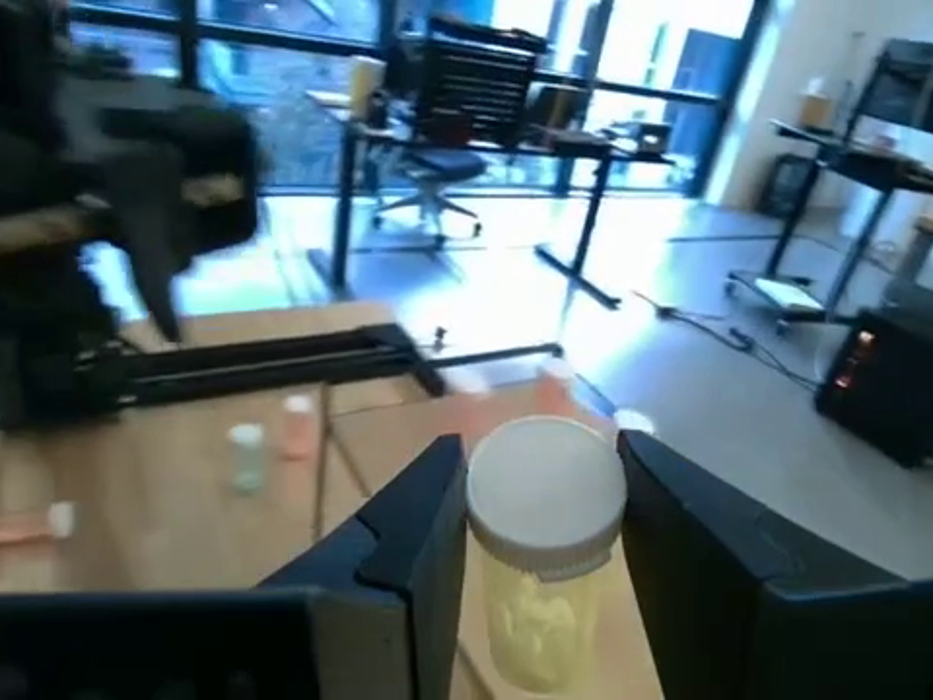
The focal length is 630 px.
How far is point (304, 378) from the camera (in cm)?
72.2
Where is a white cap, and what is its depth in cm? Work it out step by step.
Location: (545, 483)
Endpoints: (546, 417), (546, 578)
Size in the image = 578 - 417 = 161 px
Physical size ≈ 2.5 cm
Distance from the camera = focal length · physical size / size in the image = 630 · 2.5 / 161 = 9.8 cm
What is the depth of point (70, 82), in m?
0.233
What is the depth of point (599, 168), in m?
3.293
